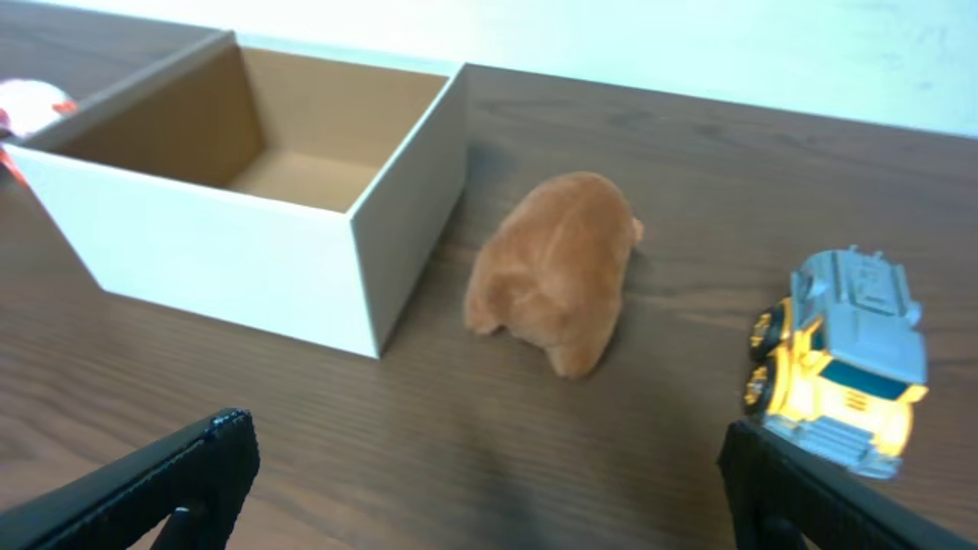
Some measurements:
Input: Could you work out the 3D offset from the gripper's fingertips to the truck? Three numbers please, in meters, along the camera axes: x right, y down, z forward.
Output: (0.161, 0.014, 0.130)
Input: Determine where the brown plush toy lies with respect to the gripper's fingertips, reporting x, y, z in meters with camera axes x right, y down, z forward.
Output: (0.031, -0.034, 0.148)
